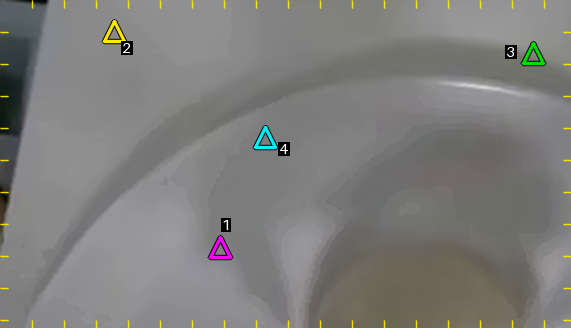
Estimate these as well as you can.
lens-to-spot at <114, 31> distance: 28.3 cm.
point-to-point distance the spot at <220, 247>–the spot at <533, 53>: 14.9 cm.
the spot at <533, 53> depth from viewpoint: 25.7 cm.
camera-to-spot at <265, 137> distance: 24.3 cm.
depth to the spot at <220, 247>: 24.6 cm.
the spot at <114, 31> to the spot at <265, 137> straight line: 8.6 cm.
